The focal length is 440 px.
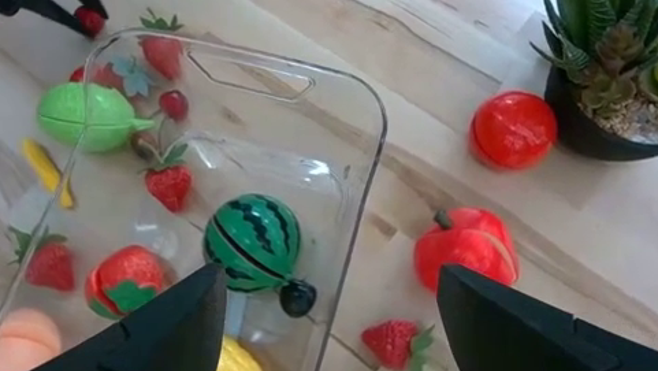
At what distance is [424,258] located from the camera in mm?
281

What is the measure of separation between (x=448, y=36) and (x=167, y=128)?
0.237 metres

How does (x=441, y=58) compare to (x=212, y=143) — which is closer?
(x=212, y=143)

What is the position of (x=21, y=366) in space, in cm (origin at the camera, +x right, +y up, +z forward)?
(-18.7, -10.9, 25.2)

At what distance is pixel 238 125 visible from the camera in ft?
1.134

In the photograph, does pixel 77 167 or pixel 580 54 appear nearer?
pixel 580 54

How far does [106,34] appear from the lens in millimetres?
372

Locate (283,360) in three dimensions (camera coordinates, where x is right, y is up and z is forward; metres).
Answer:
(-0.030, -0.116, 0.289)

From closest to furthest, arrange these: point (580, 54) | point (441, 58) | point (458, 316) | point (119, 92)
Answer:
1. point (458, 316)
2. point (580, 54)
3. point (119, 92)
4. point (441, 58)

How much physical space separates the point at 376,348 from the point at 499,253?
94mm

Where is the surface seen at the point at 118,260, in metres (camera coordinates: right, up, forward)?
(-0.133, -0.047, 0.271)

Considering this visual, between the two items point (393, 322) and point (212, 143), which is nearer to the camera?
point (393, 322)

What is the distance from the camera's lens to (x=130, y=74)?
33.1cm

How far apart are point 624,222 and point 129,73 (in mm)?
376

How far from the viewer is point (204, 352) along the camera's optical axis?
83 millimetres

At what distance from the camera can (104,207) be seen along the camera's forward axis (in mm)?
322

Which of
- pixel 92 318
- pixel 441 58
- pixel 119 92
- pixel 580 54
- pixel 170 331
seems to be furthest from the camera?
pixel 441 58

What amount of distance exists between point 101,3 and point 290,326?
0.298 metres

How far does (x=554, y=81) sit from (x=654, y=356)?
27.9 centimetres

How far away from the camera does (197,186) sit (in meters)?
0.329

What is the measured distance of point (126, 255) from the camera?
10.81 inches

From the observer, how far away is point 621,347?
6.7 cm

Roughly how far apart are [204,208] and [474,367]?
10.37 inches
